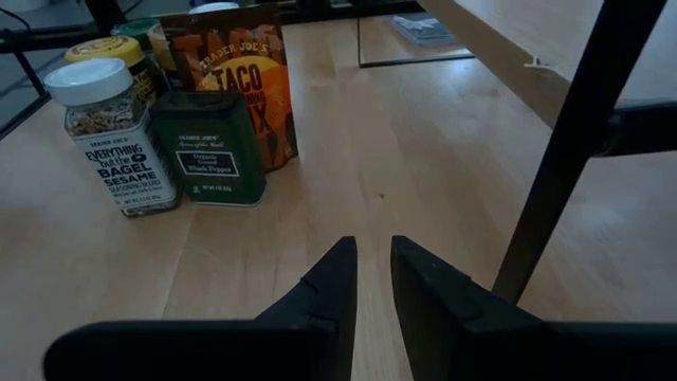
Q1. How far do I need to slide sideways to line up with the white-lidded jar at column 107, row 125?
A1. left: 15.9 cm

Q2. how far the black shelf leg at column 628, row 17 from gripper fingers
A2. 8.0 cm

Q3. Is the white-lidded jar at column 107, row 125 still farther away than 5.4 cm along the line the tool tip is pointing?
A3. yes

